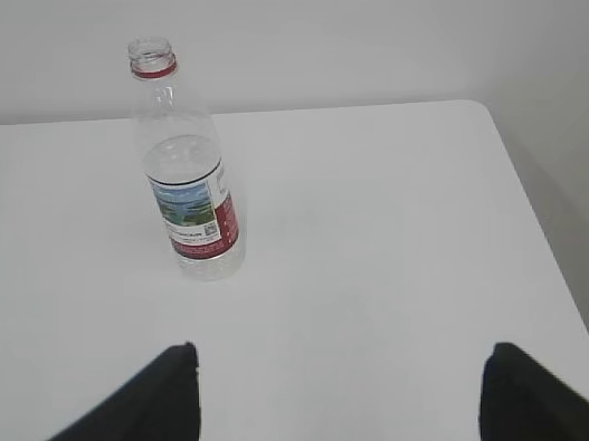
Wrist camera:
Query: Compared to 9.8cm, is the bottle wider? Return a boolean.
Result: False
